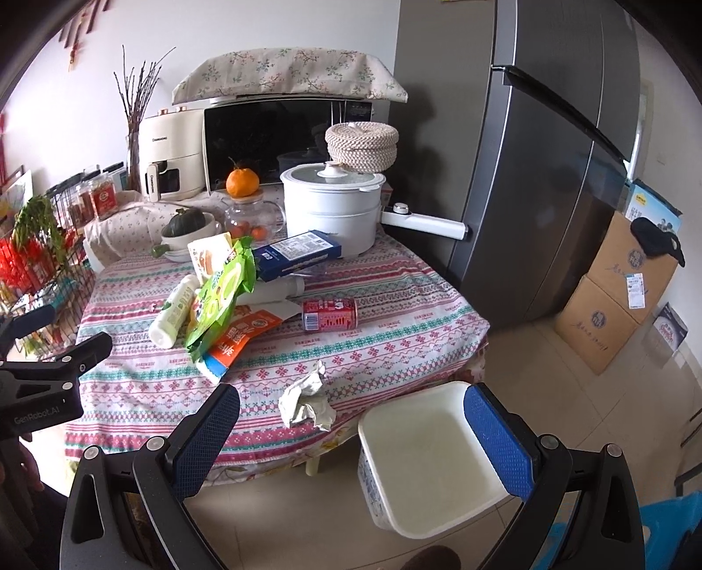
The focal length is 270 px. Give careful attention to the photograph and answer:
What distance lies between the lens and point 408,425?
48.3 centimetres

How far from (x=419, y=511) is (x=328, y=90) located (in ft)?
3.14

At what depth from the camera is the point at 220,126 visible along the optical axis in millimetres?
503

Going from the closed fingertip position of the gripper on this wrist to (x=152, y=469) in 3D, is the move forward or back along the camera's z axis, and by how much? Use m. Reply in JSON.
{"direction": "back", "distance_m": 0.078}

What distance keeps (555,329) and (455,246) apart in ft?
2.43

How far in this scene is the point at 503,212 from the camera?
53.2 centimetres

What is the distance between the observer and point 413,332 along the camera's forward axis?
0.45m

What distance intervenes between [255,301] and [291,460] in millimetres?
266

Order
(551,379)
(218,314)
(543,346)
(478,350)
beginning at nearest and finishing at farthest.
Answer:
(218,314) < (478,350) < (551,379) < (543,346)

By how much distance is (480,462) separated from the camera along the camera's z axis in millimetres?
399

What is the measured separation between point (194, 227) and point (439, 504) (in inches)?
32.05

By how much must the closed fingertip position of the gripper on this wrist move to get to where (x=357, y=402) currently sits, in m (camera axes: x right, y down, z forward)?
(0.006, 0.089, 0.218)

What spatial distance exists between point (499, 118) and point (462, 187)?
0.684ft

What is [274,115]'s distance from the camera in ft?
1.74

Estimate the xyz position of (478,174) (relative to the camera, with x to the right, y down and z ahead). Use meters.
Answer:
(0.284, -0.302, 0.507)

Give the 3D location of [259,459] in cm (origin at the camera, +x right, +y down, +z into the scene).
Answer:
(-12.2, 19.8, 29.8)

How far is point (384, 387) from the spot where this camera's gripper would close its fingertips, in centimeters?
25.1

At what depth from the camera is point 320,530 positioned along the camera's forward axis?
1.383 feet

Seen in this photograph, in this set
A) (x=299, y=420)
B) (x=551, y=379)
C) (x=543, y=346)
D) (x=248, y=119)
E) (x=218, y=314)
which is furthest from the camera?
(x=543, y=346)

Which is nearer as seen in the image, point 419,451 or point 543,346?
point 419,451

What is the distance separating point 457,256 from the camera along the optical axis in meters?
0.65

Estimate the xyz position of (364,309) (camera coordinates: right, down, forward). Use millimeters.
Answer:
(22, 2, 487)

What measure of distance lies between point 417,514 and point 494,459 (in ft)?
1.56

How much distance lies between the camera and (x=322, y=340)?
1.401 ft

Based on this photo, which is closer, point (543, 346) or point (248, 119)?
point (248, 119)

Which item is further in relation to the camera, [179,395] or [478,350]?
[478,350]

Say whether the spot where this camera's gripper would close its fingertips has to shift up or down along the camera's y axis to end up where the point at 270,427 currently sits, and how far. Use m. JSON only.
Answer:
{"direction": "down", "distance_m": 0.114}
